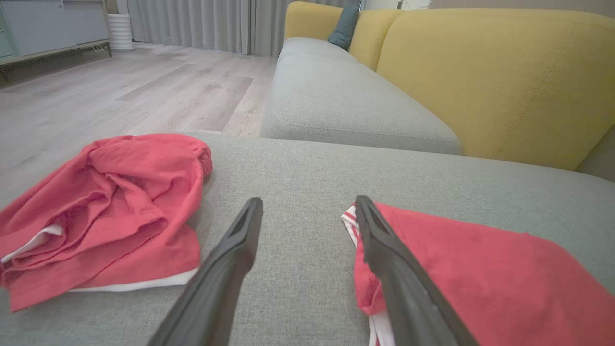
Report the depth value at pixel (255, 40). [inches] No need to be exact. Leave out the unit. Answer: 129
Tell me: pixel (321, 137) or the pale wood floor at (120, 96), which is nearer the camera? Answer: pixel (321, 137)
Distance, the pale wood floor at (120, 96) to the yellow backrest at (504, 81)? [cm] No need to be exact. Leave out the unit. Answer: 194
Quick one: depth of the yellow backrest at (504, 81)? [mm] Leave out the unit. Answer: 576
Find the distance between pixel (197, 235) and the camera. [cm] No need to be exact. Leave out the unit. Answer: 22
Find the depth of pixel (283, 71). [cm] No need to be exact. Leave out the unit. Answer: 101
